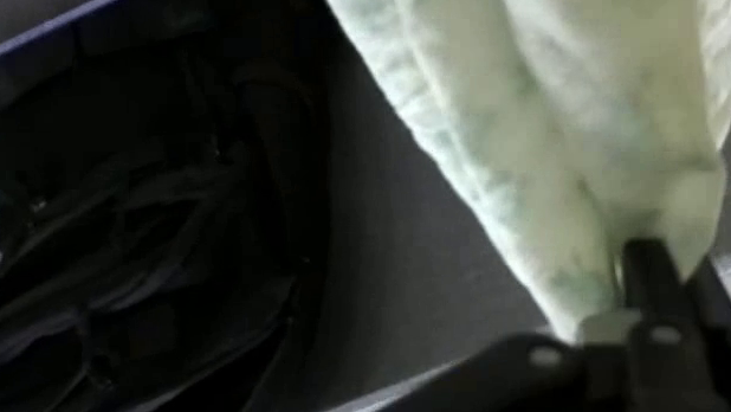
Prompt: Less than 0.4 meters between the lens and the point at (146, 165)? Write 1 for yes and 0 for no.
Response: 0

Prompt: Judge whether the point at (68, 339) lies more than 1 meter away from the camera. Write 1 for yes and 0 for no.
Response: 0

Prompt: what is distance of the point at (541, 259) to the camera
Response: about 0.169 meters

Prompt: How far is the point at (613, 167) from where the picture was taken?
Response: about 0.165 meters

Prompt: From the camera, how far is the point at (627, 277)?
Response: about 0.151 meters

